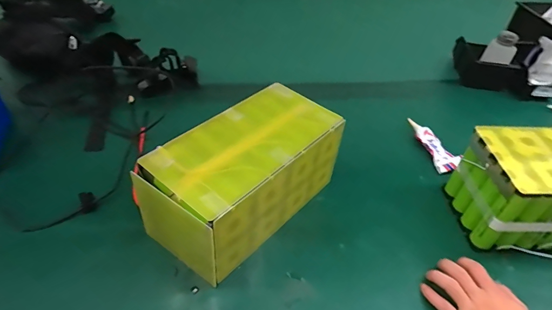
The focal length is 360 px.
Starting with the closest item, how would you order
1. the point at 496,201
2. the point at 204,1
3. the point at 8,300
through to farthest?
the point at 8,300 → the point at 496,201 → the point at 204,1

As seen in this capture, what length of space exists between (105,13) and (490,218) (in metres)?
1.121

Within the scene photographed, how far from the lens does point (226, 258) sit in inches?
18.77

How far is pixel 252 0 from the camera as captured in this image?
138.9 cm

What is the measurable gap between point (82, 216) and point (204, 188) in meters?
0.250

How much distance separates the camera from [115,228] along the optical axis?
543 mm

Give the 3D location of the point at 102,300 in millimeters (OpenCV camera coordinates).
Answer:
(-229, 191, 478)

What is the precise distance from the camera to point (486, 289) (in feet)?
1.578

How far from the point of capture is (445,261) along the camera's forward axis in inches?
20.37

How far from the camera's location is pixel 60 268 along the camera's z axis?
49.8cm

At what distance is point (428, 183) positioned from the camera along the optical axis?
0.677 m

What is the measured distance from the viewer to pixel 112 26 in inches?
42.89

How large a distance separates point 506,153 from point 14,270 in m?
0.702

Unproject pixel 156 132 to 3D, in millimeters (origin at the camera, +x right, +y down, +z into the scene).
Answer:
(-233, -45, 708)

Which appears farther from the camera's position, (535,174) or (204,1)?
(204,1)

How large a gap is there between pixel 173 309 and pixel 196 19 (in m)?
1.077

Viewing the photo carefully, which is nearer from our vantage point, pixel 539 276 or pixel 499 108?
pixel 539 276

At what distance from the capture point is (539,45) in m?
0.938

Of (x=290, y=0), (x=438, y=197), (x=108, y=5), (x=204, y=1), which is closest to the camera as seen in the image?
(x=438, y=197)

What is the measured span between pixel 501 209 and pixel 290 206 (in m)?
0.301

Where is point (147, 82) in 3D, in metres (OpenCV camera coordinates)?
(-0.287, -0.162, 0.808)

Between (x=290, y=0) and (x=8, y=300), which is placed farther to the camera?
(x=290, y=0)

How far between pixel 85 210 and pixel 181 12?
0.911 meters
